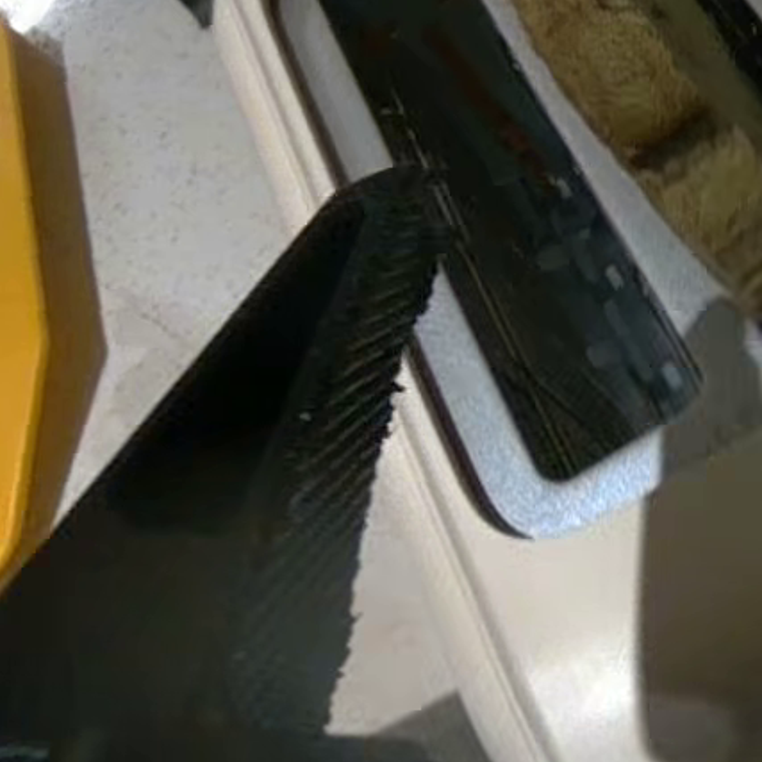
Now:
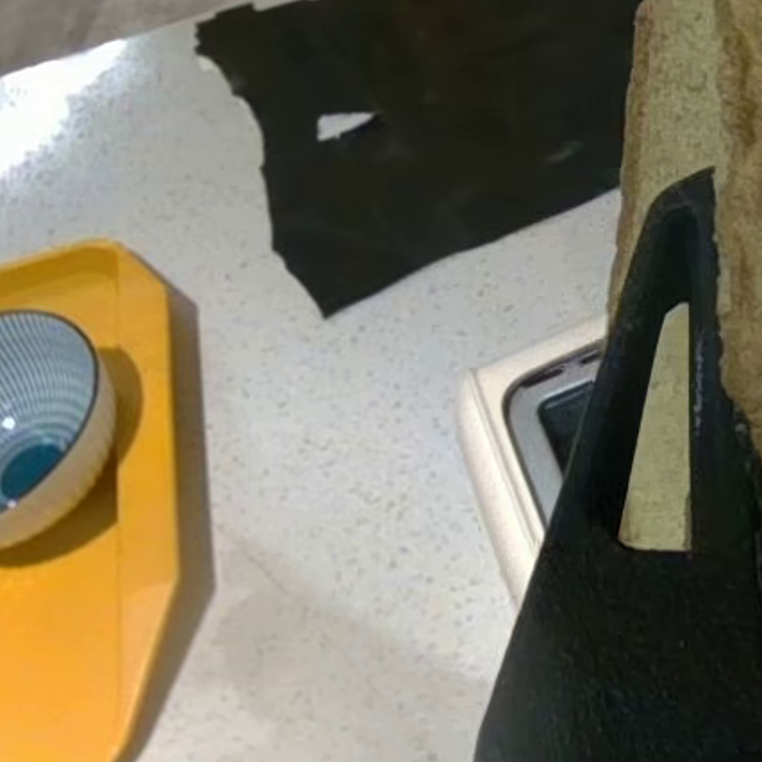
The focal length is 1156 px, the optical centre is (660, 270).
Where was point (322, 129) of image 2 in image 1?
out of view
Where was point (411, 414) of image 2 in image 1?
hidden
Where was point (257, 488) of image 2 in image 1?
[144, 232]
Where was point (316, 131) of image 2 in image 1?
out of view
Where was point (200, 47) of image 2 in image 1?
out of view
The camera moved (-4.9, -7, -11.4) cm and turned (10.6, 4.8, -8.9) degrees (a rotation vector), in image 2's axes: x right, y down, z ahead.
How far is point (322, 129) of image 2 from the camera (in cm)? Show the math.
In image 1: out of view, so can't triangulate
Depth by eye ≈ 68.2 cm
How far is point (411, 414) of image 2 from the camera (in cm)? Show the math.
In image 1: hidden, so can't triangulate
Depth by eye ≈ 55.3 cm
